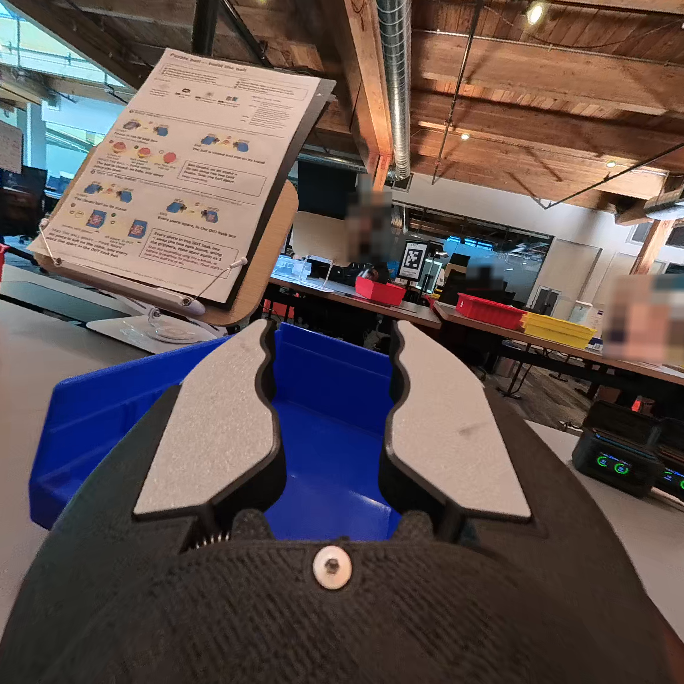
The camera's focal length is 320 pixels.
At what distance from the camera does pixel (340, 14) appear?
279.5 cm.
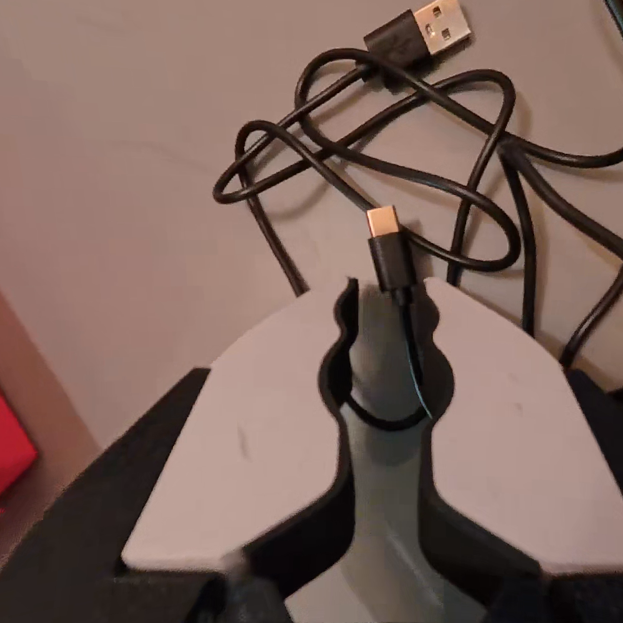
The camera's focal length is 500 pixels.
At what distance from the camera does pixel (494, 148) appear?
13.0 cm.
